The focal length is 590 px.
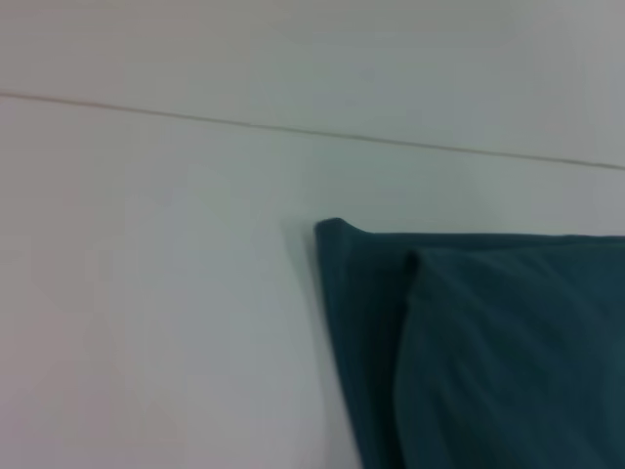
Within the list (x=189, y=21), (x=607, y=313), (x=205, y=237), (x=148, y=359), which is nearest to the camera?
(x=148, y=359)

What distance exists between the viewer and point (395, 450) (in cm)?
23.0

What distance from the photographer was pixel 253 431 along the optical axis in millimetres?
219

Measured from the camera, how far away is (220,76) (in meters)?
0.325

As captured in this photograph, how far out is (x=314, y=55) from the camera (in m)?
0.363

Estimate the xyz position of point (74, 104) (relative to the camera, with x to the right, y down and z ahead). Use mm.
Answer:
(-108, -63, 281)

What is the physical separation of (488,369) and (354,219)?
94 mm

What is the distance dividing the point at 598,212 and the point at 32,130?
1.021ft

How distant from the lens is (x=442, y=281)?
27.2cm

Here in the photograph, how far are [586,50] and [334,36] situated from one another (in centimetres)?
23.0

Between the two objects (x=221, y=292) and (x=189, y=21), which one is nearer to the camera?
(x=221, y=292)

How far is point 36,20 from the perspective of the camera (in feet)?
1.001

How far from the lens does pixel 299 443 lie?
8.71 inches

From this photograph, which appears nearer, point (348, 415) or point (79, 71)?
point (348, 415)

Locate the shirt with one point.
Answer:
(488, 353)

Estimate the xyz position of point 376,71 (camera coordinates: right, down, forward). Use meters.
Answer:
(0.044, -0.104, 0.373)

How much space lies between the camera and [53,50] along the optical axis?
11.67 inches

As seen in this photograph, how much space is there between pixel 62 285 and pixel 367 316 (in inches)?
4.89
